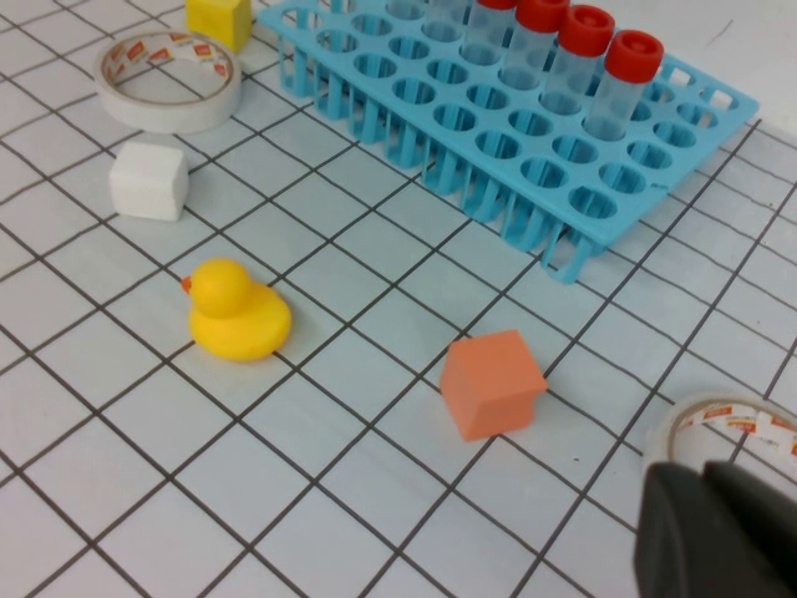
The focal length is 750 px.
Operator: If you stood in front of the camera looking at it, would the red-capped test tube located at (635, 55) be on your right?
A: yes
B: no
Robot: B
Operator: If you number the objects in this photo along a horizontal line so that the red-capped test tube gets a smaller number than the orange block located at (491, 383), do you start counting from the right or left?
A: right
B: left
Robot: A
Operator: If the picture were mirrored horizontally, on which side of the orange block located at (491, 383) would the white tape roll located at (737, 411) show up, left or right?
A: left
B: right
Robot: A
